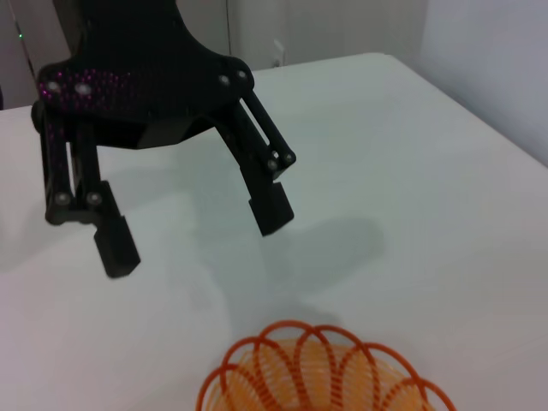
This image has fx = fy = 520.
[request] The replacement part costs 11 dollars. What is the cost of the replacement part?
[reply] The replacement part costs 11 dollars.
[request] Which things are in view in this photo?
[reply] A black robotic gripper, a white table and an orange basket with a looped rim are in view.
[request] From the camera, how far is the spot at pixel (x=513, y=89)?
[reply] 59.5 centimetres
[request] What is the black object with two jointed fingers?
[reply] A robotic gripper.
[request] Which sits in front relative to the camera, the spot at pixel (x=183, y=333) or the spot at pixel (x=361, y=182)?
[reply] The spot at pixel (x=183, y=333)
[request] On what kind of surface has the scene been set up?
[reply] A smooth white tabletop.
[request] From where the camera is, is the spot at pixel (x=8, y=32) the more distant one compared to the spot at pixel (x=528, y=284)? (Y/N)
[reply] Y
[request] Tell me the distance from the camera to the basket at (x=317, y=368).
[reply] 32.6 centimetres
